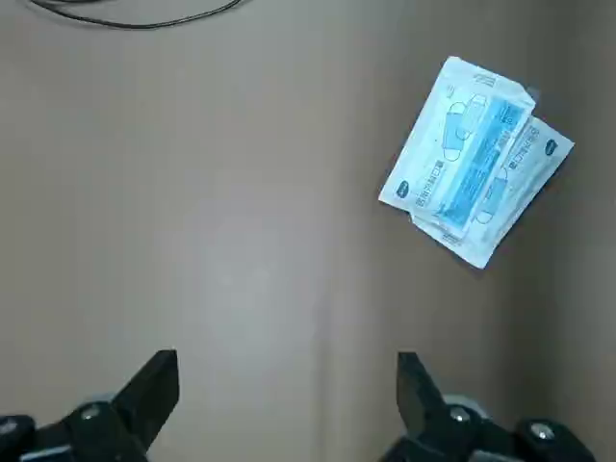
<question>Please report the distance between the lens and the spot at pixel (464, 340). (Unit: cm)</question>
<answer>62.5</answer>
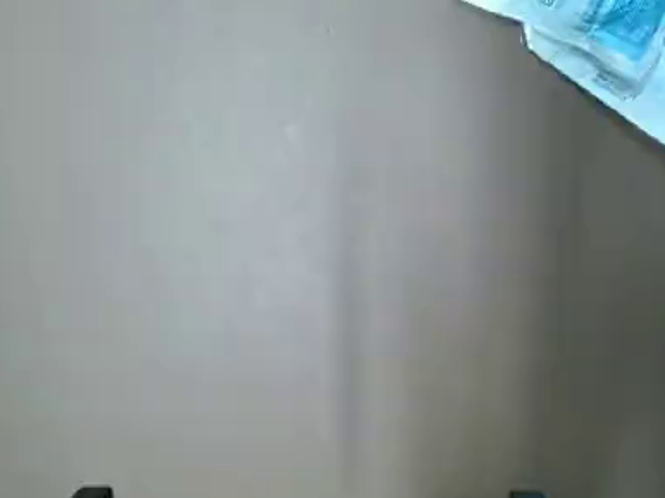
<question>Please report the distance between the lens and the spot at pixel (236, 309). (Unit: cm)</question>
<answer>56.8</answer>
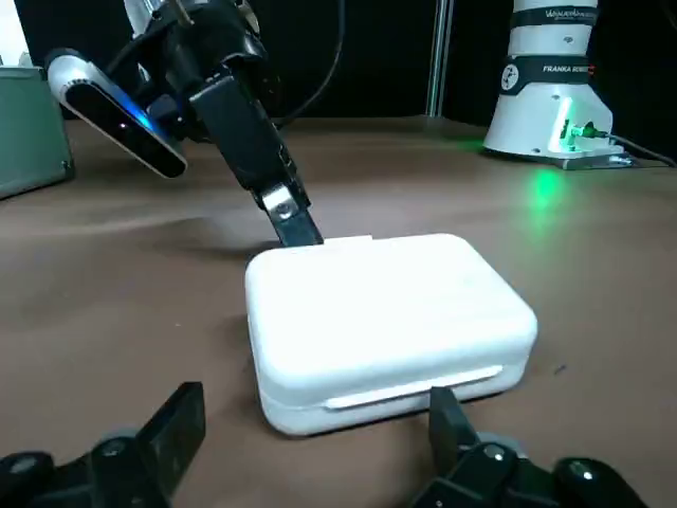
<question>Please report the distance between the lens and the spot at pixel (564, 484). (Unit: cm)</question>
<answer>8.9</answer>
